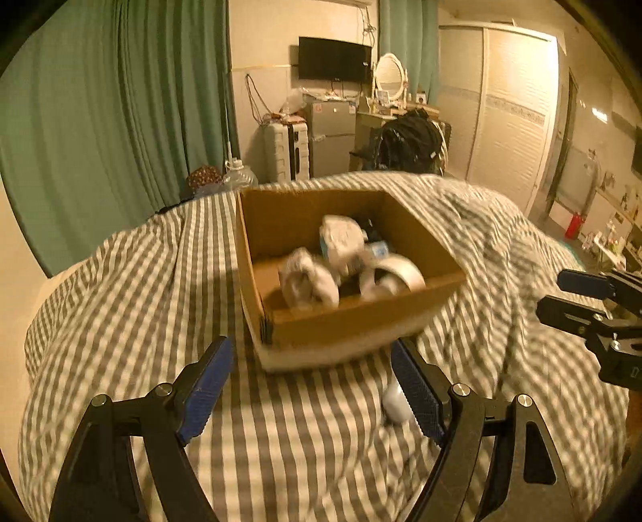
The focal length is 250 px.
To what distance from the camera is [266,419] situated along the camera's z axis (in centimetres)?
17.6

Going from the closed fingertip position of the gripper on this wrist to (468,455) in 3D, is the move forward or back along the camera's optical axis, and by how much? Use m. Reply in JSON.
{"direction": "back", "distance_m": 0.088}

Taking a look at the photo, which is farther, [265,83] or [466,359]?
[265,83]

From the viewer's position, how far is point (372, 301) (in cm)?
17.6

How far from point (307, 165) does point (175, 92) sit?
134.4 centimetres

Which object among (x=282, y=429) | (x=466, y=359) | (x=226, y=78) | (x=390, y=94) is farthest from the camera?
(x=390, y=94)

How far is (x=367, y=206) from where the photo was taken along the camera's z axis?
13.71 inches

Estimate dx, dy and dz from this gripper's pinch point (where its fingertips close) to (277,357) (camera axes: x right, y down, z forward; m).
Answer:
(-0.028, 0.033, 0.062)

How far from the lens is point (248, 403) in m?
0.19

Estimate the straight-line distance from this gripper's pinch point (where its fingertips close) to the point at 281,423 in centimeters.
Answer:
10.4

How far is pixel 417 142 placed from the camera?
1182mm

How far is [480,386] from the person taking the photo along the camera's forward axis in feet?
0.68

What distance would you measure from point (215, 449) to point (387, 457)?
0.538 feet

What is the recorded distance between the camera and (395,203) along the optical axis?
32.6 centimetres

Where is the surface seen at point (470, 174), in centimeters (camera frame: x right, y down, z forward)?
(172.3, -108.8, 211.8)

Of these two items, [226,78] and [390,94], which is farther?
[390,94]

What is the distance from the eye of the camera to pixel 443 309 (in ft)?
1.04

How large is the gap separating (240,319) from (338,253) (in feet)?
0.44

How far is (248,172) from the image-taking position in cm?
153.2

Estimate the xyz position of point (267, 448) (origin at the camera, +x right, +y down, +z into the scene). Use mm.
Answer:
(-34, 133, 153)

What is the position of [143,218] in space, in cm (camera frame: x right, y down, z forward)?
(-135.5, -45.1, 162.0)

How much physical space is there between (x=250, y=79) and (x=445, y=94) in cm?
212.2

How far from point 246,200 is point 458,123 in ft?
9.41

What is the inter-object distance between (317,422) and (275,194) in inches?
9.88

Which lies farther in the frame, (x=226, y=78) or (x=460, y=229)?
(x=226, y=78)

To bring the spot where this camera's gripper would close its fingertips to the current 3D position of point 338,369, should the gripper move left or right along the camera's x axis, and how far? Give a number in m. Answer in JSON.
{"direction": "right", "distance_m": 0.029}

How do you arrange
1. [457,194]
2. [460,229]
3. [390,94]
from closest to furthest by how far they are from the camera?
[460,229]
[457,194]
[390,94]
